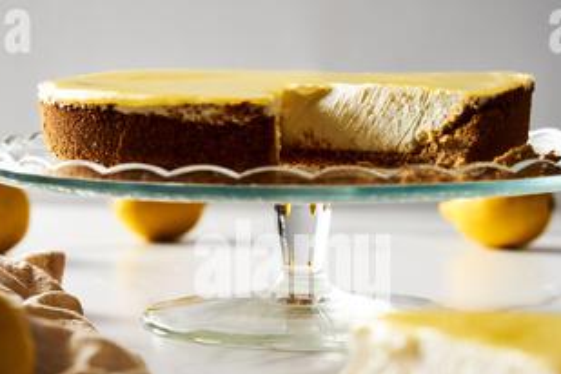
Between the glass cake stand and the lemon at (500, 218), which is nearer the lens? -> The glass cake stand, by the look of it.
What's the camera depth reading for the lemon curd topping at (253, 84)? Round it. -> Estimated at 4 ft.
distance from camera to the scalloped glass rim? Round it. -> Around 3 ft.
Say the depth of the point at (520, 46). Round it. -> 5 ft.
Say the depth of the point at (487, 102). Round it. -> 4 ft.
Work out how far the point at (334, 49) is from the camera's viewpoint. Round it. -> 5 ft or so.
